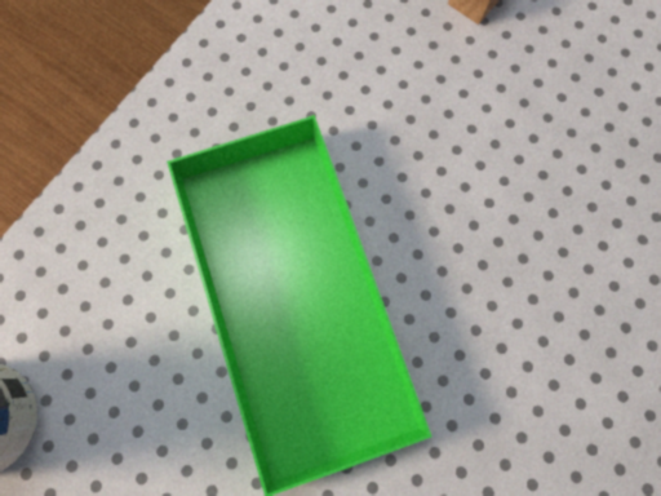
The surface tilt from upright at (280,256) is 90 deg.
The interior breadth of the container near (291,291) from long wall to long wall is 93 millimetres.
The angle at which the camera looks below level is 78 deg.
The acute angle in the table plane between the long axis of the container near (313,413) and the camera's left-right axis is 71 deg.
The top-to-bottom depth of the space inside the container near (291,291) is 30 millimetres.
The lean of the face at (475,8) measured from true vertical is 0 deg.
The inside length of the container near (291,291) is 200 millimetres.
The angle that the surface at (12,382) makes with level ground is 90 deg.
